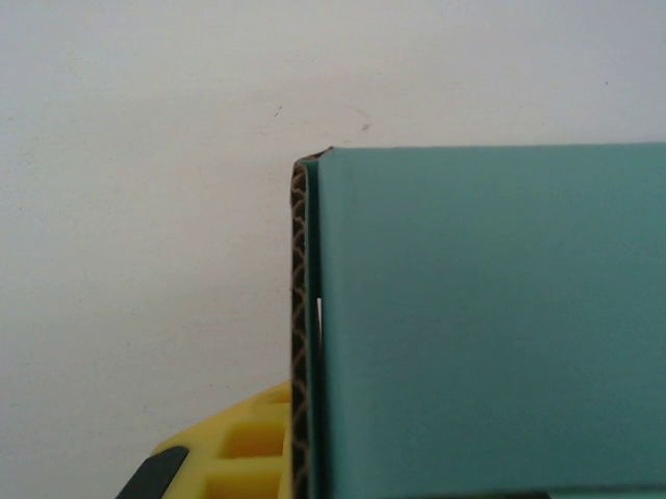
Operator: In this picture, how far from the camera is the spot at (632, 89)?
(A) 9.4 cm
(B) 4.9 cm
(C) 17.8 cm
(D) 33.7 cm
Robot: C
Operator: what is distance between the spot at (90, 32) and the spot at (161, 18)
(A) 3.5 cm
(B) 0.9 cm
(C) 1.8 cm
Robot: A
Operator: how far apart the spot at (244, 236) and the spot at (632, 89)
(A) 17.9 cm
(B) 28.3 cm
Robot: A
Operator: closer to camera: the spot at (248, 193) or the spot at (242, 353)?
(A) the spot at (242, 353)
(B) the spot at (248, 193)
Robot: A
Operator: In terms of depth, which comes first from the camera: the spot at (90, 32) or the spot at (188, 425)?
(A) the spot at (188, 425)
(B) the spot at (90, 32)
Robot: A
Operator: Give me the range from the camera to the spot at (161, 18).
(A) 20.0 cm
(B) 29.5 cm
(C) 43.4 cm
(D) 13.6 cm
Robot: A
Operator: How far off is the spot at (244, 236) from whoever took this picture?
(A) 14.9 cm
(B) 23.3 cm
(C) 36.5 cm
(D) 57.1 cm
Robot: A
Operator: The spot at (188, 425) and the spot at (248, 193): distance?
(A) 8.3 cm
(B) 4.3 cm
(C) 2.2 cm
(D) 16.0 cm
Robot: A
